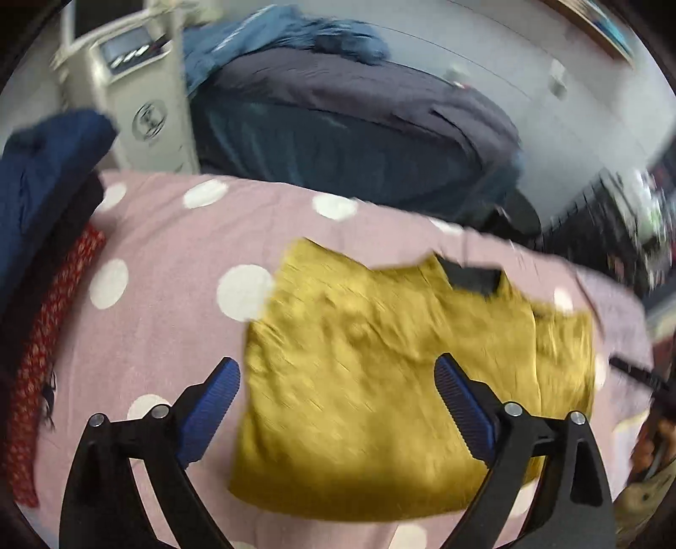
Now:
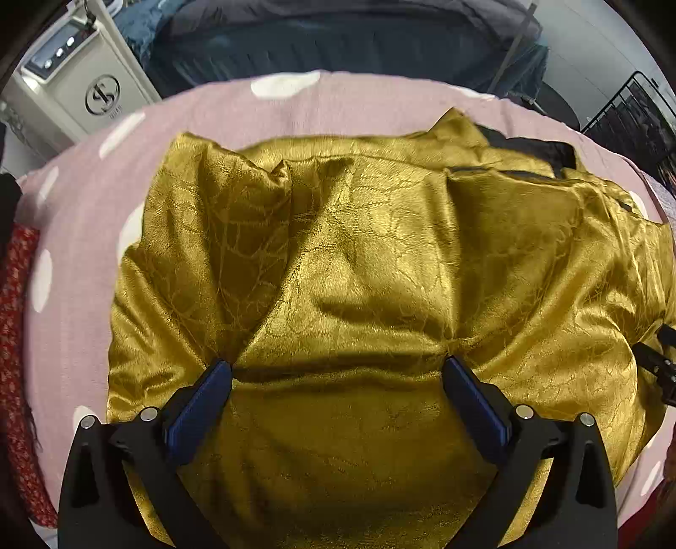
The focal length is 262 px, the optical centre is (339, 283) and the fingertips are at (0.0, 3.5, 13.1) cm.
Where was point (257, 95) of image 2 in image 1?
[319, 212]
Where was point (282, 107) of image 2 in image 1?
[336, 227]
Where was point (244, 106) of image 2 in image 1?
[311, 217]
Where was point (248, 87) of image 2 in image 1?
[311, 200]
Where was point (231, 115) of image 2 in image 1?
[303, 222]
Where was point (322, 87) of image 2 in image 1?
[358, 216]
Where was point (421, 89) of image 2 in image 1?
[415, 227]
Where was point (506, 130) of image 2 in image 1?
[462, 257]
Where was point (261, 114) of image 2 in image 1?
[323, 229]
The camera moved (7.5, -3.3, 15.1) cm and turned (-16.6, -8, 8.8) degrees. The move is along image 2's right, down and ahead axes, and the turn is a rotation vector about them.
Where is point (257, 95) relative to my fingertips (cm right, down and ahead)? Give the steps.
Same point in image 1: (319, 212)
Lens distortion: too large to triangulate
Depth by eye ≈ 19.7 cm
Right of the camera ≈ -8.0 cm
Down from the camera ≈ -18.4 cm
Offset = (right, down, depth) - fingertips = (-8.0, -18.4, 19.7) - (0.0, 3.5, 13.1) = (-8.0, -21.9, 6.6) cm
Would closing now pinch that exact spot? no
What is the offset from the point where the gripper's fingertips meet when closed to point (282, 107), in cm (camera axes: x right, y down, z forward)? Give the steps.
Same point in image 1: (336, 227)
Lens distortion: too large to triangulate
Depth by eye ≈ 19.0 cm
Right of the camera ≈ -5.0 cm
Down from the camera ≈ -15.6 cm
Offset = (right, down, depth) - fingertips = (-5.0, -15.6, 19.0) - (0.0, 3.5, 13.1) = (-5.0, -19.1, 5.9) cm
Would closing now pinch that exact spot? no
